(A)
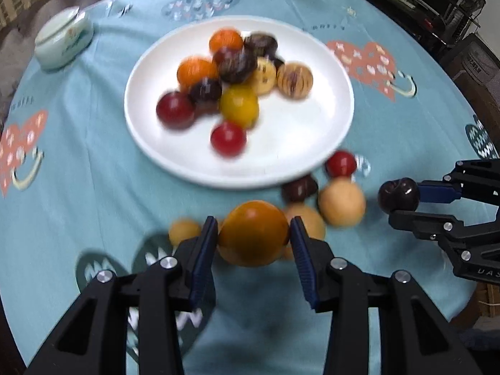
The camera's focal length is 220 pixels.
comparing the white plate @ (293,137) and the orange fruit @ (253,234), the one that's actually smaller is the orange fruit.
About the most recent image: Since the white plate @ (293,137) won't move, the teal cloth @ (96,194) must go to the right in the image to meet it.
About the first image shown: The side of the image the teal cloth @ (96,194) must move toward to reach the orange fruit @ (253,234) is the right.
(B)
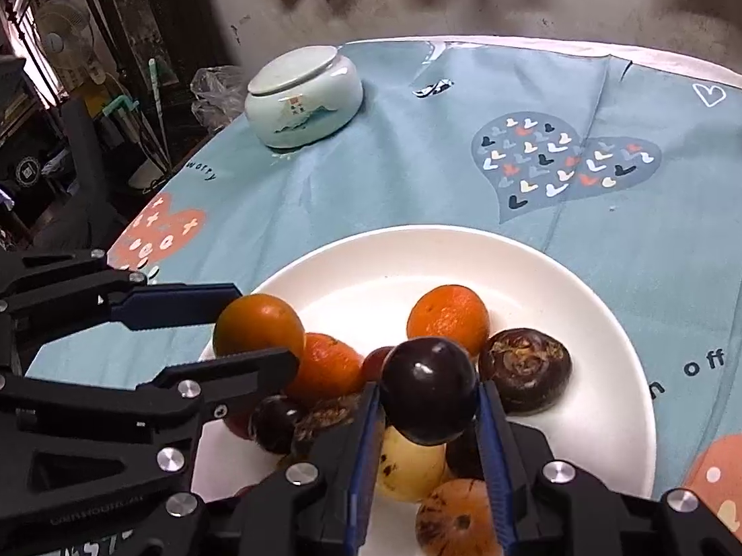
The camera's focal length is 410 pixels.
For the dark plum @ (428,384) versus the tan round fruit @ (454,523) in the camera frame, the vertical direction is up.
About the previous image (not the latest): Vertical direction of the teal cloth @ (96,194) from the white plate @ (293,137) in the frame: down
